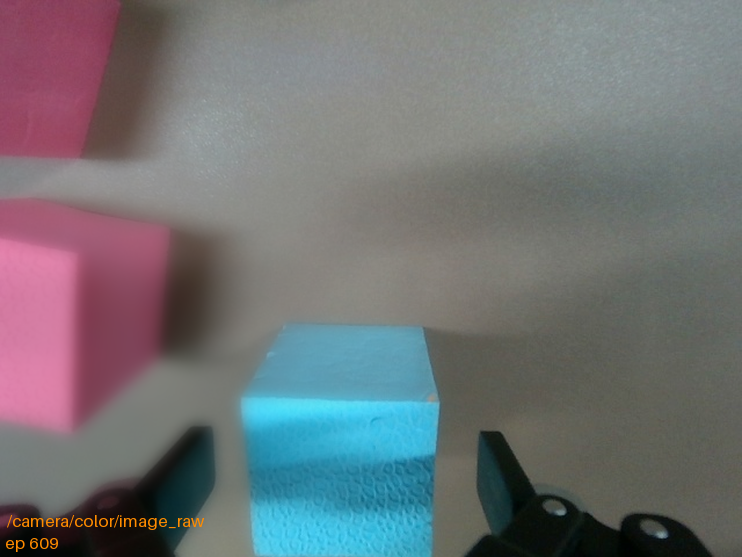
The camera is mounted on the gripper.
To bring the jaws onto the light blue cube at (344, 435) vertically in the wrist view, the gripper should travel 0.020 m up.
